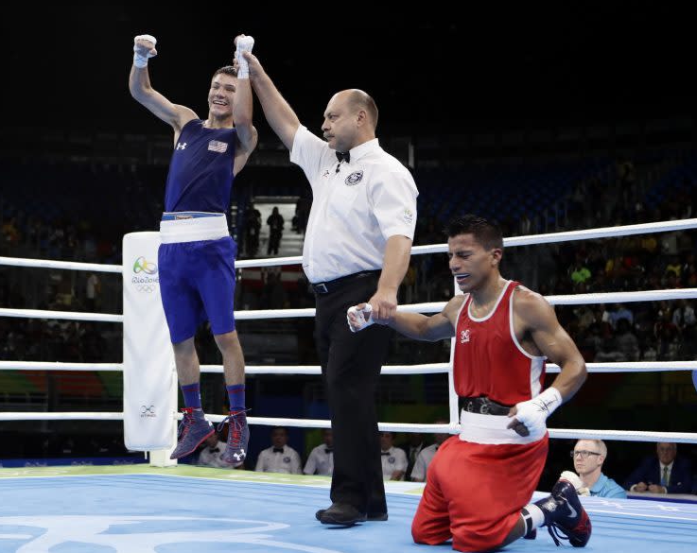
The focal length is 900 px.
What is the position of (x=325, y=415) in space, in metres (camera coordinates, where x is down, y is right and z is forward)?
(1.37, -0.22, 8.86)

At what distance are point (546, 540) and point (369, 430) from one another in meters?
0.58

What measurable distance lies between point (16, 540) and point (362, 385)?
101cm

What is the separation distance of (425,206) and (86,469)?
34.0 feet

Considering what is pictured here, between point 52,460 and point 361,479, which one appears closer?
point 361,479

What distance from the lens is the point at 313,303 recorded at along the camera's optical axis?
1104cm

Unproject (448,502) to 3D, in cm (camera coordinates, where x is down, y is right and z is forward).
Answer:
(56, 25, 224)

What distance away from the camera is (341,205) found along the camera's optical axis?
8.69 ft

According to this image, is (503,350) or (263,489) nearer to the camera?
(503,350)

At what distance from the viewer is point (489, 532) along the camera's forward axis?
7.00ft

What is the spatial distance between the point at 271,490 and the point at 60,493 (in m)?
0.77

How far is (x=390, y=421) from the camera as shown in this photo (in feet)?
28.3

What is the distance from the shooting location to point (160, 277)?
313 cm

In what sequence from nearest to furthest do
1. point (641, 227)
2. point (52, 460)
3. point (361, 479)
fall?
point (361, 479) < point (641, 227) < point (52, 460)

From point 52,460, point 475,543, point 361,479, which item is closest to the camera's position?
point 475,543

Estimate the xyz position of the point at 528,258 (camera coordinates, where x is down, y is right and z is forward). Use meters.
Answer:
(-0.23, 2.27, 11.35)

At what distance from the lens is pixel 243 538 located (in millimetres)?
2275

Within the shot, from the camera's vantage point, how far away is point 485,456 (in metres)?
2.26

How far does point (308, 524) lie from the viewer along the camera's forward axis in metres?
2.53

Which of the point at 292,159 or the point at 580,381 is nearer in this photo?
the point at 580,381

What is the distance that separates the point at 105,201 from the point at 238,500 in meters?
11.6

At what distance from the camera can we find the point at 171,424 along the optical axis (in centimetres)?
409

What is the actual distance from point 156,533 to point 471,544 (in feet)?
2.66
